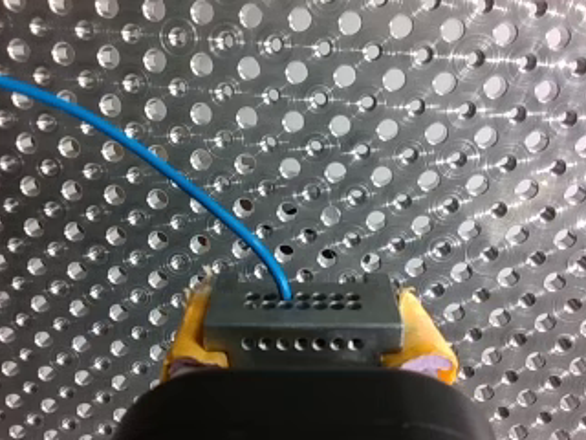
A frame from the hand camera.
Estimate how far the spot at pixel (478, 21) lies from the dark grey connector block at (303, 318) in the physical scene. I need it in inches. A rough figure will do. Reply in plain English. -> About 6in apart.
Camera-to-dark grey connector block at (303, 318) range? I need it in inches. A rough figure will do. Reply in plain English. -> The camera is 5in from the dark grey connector block at (303, 318).
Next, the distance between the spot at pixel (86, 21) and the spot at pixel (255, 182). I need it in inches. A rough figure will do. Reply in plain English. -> roughly 4in
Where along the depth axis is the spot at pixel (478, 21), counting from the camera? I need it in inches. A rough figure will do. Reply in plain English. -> Its depth is about 9in.
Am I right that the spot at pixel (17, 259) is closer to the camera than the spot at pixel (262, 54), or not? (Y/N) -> N
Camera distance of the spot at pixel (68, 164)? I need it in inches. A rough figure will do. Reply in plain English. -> Its depth is about 10in.
